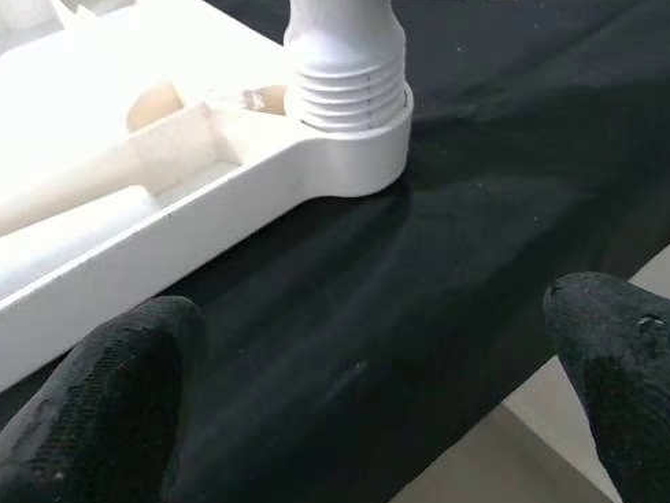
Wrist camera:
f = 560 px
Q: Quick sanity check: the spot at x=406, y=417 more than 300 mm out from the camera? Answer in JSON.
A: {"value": false}
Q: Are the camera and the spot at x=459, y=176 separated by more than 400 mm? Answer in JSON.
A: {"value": false}
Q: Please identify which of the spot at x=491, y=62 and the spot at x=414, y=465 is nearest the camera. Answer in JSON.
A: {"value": "spot at x=414, y=465"}
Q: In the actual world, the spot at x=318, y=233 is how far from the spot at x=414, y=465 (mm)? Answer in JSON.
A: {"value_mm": 108}
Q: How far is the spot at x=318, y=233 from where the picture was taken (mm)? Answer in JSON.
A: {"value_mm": 255}
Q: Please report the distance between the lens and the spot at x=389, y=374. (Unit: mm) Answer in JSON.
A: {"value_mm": 221}
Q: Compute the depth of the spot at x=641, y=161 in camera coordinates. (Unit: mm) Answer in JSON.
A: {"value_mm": 288}
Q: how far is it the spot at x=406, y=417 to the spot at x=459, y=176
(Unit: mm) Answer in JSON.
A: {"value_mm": 117}
